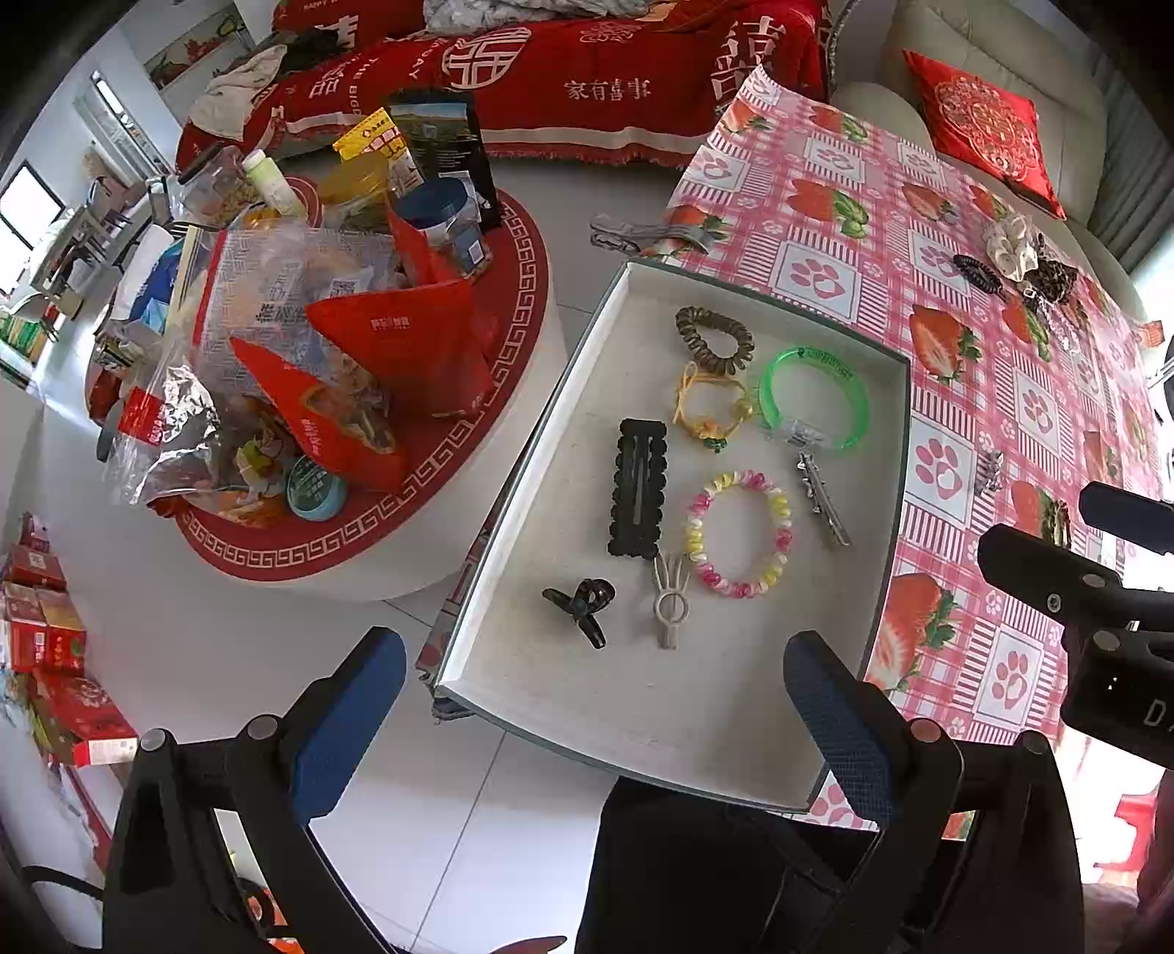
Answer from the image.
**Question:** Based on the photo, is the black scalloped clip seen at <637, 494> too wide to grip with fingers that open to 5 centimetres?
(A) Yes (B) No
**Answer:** B

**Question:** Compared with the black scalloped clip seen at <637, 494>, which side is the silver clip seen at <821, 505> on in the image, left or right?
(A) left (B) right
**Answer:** B

